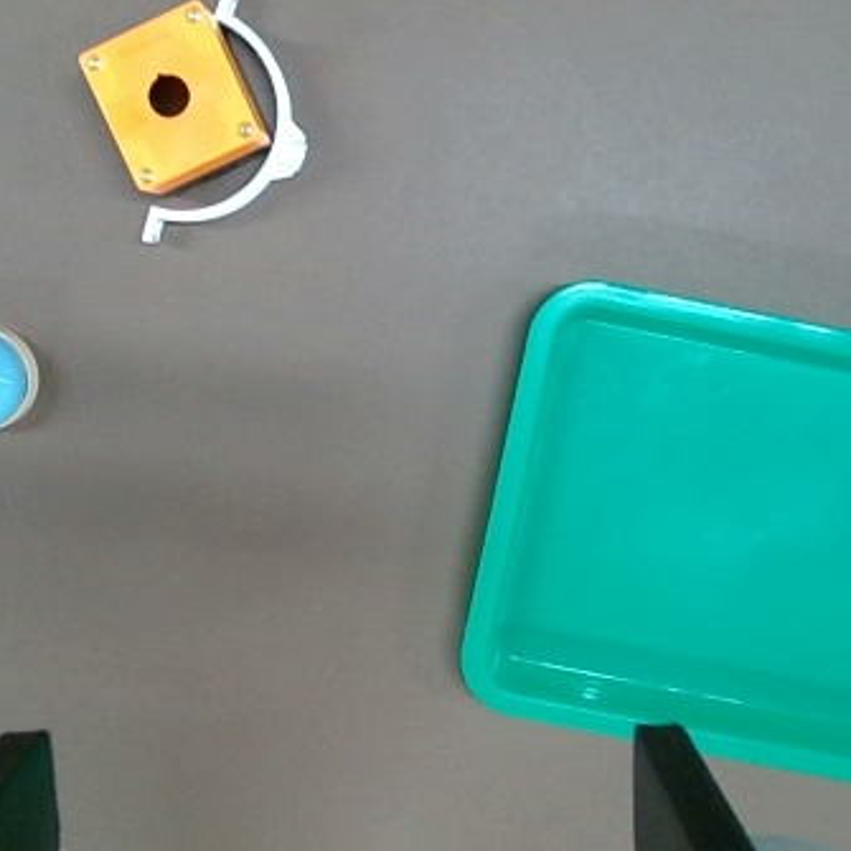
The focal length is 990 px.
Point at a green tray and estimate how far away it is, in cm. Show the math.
Position in the image: (773, 524)
Edges: (736, 758), (822, 327)
Size in pixels = √((822 − 736)² + (758 − 327)²) = 439 px
True size ≈ 26.2 cm
Distance from the camera = focal length × true size / size in pixels = 990 × 26.2 / 439 = 59.1 cm
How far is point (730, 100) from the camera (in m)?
0.562
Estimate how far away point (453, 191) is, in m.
0.573
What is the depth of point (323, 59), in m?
0.565
